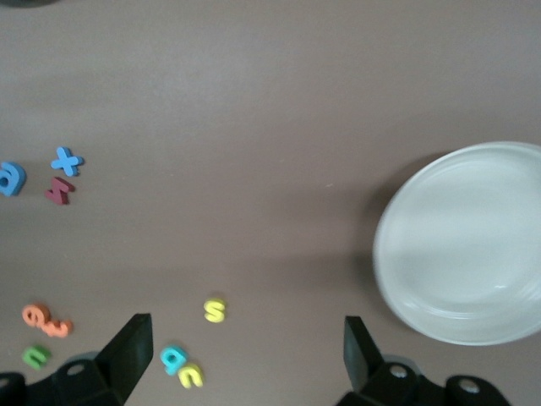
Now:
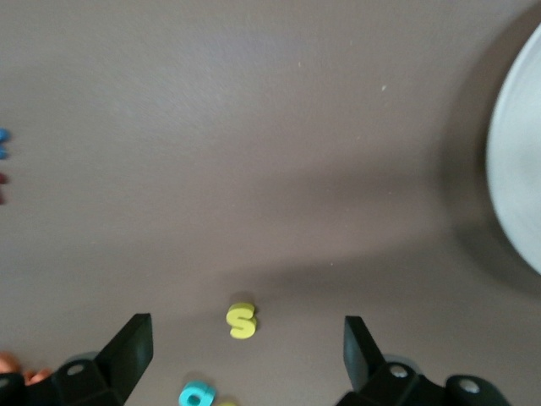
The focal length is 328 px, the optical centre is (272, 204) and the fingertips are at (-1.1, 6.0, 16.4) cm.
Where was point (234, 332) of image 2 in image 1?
[208, 317]
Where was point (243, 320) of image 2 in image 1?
[217, 310]
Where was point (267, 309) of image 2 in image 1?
[235, 304]
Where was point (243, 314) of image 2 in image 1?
[217, 306]
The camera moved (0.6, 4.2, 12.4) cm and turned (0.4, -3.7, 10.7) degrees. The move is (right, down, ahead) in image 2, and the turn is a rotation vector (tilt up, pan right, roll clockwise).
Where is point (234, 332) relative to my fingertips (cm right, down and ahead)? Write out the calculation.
Match in image 1: (208, 317)
Lens distortion: small
Corrected for the turn = (208, 317) rotated by (-0.4, 3.7, -10.7) degrees = (252, 327)
Shift in x = 252 − 234 = 18 px
Pixels from centre = 252 − 272 = -20 px
Depth = (focal length × move right − pixels from centre × move ahead) / shift = (328 × 0.6 − (-20) × 12.4) / 18 = (196.8 − (-248)) / 18 = 444.8 / 18 = 24.7 cm
Right of the camera = (x − centre x) × depth / focal length = (234 − 272) × 24.7 / 328 = -2.9 cm
Down from the camera = (y − centre y) × depth / focal length = (332 − 204) × 24.7 / 328 = 9.6 cm
From the fingertips = (right, down, depth) − fingertips = (-2.9, 9.6, 24.7) − (-1.1, 6.0, 16.4) = (-1.8, 3.6, 8.3) cm
Would closing now pinch that exact spot? no
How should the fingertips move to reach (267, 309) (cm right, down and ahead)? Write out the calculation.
Match in image 1: (235, 304)
Lens distortion: small
Corrected for the turn = (235, 304) rotated by (-0.4, 3.7, -10.7) degrees = (276, 309)
Shift in x = 276 − 267 = 9 px, too small to triangulate
Depth ≈ 23.9 cm
Right of the camera = (x − centre x) × depth / focal length = (267 − 272) × 23.9 / 328 = -0.4 cm
Down from the camera = (y − centre y) × depth / focal length = (309 − 204) × 23.9 / 328 = 7.7 cm
From the fingertips = (right, down, depth) − fingertips = (-0.4, 7.7, 23.9) − (-1.1, 6.0, 16.4) = (0.7, 1.7, 7.5) cm
Would closing now pinch that exact spot? no
